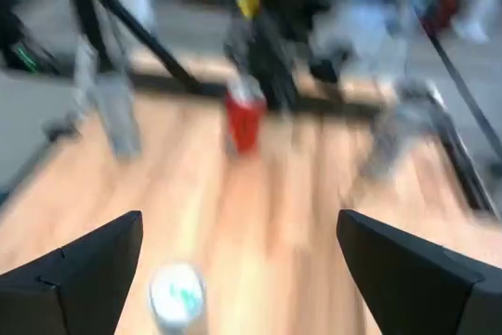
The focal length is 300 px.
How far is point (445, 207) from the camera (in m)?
0.480
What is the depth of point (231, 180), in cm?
51.3
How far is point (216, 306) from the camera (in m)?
0.376
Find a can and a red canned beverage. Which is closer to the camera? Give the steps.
Can: at (177, 287), depth ≈ 26.0 cm
Red canned beverage: at (245, 99), depth ≈ 47.1 cm
Comparison: 26.0 < 47.1
Closer: can
